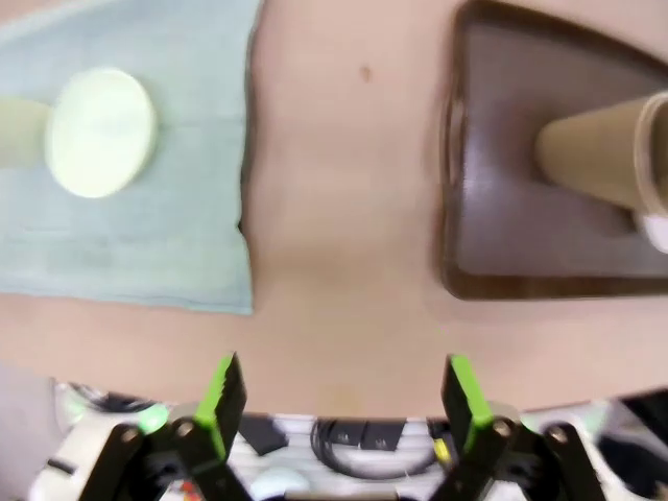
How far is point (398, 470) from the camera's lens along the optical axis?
0.600 m

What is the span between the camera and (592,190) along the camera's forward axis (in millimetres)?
243

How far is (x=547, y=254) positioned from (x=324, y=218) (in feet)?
0.760

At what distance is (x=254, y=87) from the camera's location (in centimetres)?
31.3

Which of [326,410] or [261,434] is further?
[261,434]

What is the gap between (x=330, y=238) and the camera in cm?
34.9

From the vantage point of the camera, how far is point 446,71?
30.8cm

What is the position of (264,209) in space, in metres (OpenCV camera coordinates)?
(-0.065, -0.045, 0.342)

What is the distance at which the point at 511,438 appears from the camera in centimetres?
9.2

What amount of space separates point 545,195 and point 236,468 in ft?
2.133

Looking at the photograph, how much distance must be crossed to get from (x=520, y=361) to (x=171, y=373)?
0.396 metres

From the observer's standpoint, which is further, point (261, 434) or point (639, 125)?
point (261, 434)

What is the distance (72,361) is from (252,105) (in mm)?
382

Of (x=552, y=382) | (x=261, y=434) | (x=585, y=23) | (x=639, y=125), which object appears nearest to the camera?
(x=639, y=125)

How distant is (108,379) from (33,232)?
0.656 ft

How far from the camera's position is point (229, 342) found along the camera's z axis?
0.377 meters

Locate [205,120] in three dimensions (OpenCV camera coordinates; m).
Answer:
(-0.118, -0.124, 0.312)

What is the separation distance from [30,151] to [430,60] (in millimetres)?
409

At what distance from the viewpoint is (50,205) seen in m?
0.333

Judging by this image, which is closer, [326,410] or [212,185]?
[212,185]

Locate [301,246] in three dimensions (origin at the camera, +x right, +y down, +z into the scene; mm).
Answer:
(-32, -11, 351)

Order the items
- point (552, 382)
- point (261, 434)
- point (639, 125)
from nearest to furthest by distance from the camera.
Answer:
point (639, 125) → point (552, 382) → point (261, 434)

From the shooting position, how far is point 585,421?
1.871 ft
